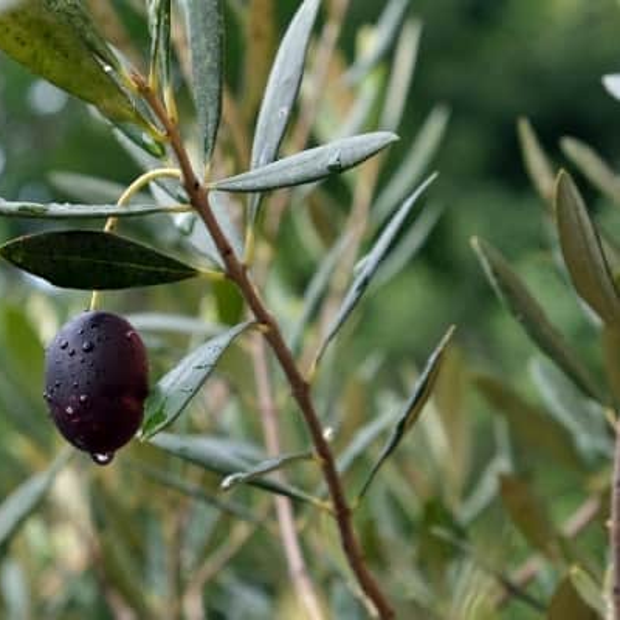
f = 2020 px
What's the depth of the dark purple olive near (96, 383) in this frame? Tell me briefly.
About 11.9 in.

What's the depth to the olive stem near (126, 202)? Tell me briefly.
Somewhere near 12.5 in.

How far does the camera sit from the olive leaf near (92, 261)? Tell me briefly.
11.5 in.

